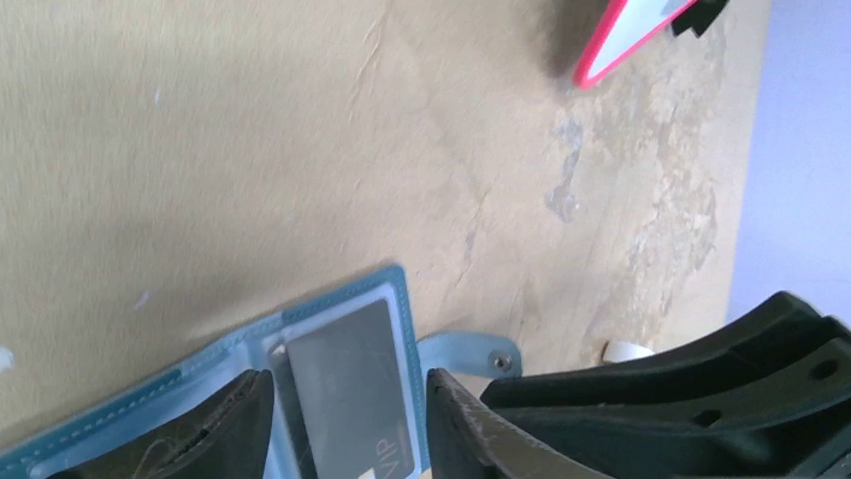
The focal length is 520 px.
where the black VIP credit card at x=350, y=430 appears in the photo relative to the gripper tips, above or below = below
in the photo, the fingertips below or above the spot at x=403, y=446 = above
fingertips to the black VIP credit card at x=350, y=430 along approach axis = 2 centimetres
